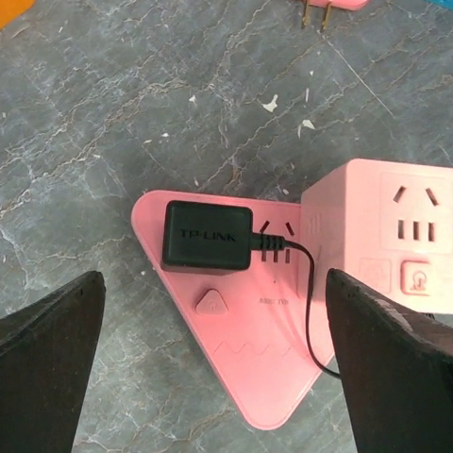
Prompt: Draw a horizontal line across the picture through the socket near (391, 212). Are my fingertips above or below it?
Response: In the picture, the fingertips are below the socket near (391, 212).

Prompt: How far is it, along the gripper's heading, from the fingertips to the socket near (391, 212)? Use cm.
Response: Something like 2.5 centimeters.

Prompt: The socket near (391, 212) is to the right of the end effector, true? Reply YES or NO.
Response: YES

